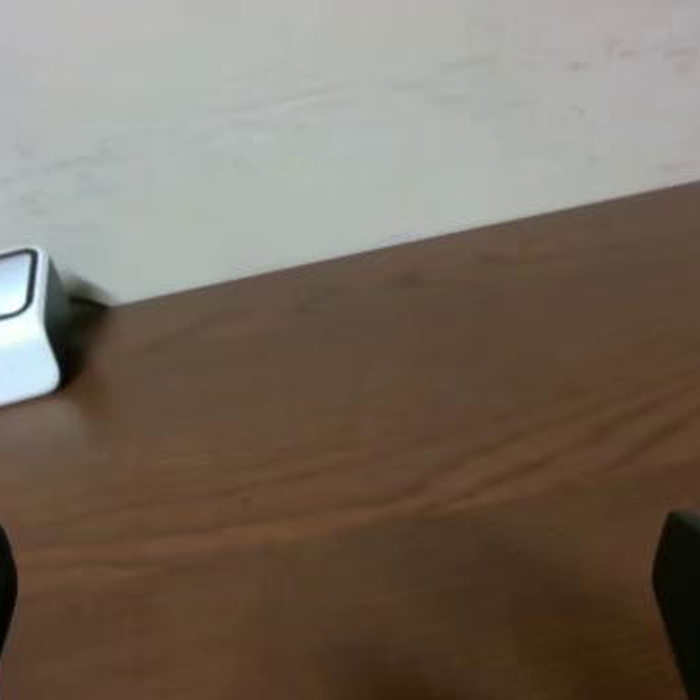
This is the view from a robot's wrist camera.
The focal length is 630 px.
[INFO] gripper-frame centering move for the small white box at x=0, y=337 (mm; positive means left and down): (245, 117)
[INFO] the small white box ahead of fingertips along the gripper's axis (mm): 357
